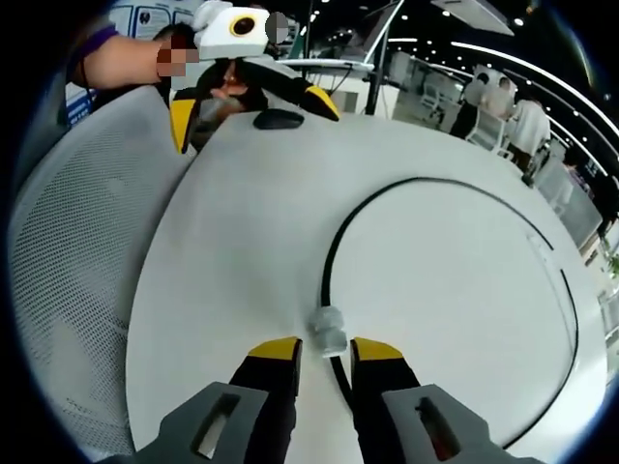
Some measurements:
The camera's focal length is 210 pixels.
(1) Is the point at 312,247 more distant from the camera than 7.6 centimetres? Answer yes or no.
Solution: Yes
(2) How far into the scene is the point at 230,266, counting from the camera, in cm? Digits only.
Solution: 15.6
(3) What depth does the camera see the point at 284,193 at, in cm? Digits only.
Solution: 21.9
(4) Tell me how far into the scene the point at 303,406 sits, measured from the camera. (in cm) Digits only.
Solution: 9.6
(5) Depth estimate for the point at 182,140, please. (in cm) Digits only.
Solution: 10.3
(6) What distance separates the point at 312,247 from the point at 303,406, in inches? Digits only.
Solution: 4.9
